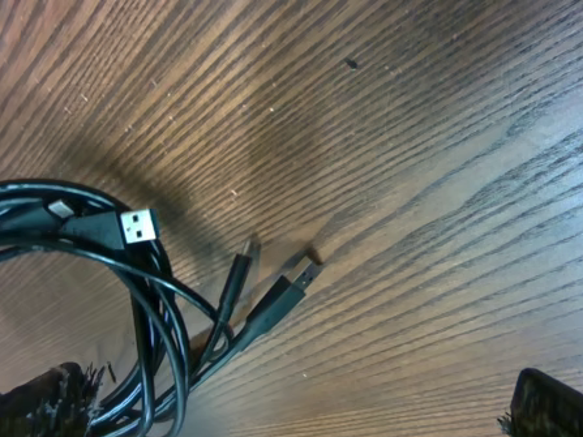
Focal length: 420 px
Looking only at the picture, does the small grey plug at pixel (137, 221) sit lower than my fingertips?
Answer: no
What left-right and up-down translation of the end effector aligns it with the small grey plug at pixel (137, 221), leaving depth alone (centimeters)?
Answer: left by 6.6 and up by 0.8
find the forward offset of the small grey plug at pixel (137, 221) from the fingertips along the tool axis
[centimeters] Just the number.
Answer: 7.7
